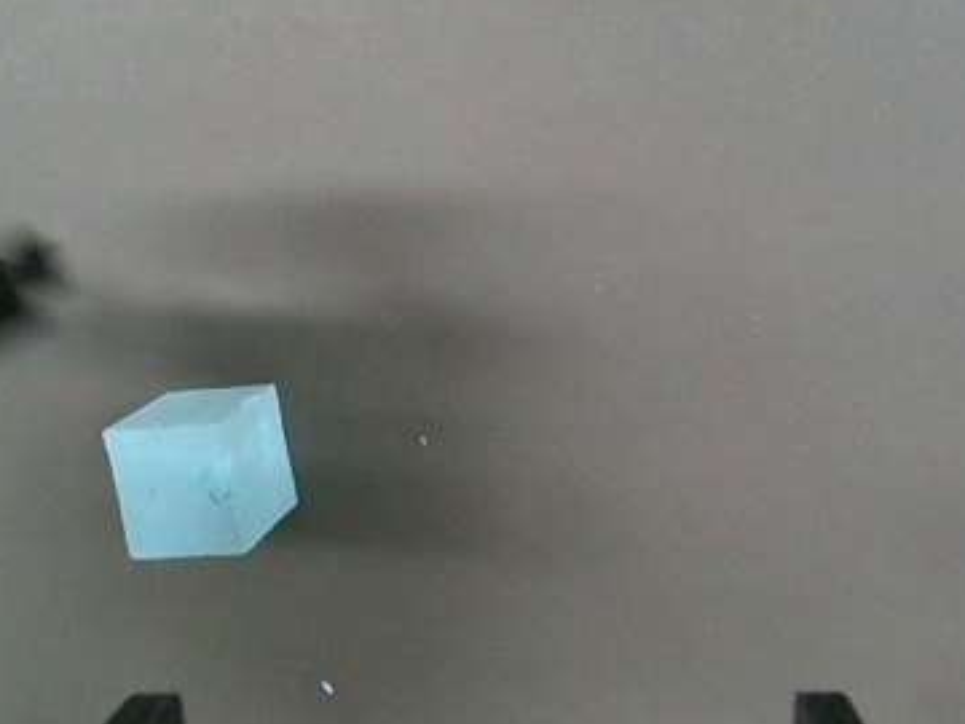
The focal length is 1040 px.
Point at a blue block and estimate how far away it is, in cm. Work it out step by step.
Location: (199, 459)
Endpoints: (116, 489), (287, 457)
Span in pixels = sqrt((287 - 116)^2 + (489 - 457)^2) = 174 px
Actual span: about 7.8 cm
Distance from the camera = focal length * actual span / span in pixels = 1040 * 7.8 / 174 = 46.6 cm
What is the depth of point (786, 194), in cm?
43.4
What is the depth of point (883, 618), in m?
0.48
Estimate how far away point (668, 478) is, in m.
0.47
